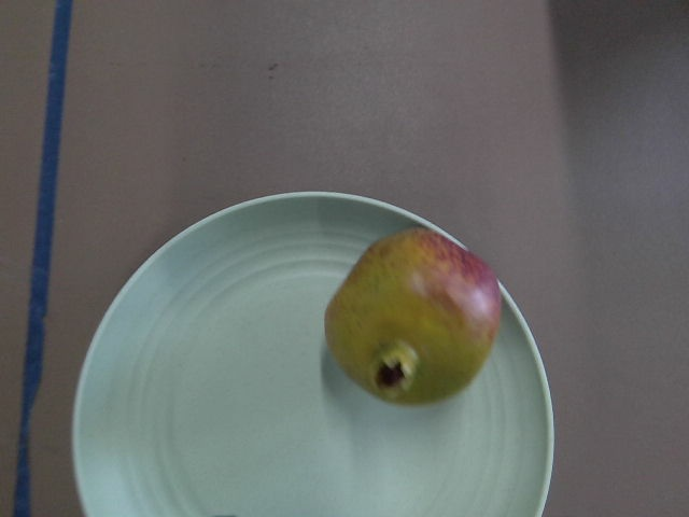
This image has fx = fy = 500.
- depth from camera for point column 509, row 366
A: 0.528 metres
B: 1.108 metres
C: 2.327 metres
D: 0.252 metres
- D
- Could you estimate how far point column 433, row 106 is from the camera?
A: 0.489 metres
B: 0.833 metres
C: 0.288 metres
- C
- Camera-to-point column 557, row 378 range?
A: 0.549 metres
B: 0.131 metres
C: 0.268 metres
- C
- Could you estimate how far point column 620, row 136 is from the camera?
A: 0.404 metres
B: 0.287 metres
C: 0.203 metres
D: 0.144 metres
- B
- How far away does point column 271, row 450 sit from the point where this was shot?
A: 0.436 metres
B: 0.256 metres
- B
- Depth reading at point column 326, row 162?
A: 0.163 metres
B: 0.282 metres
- B
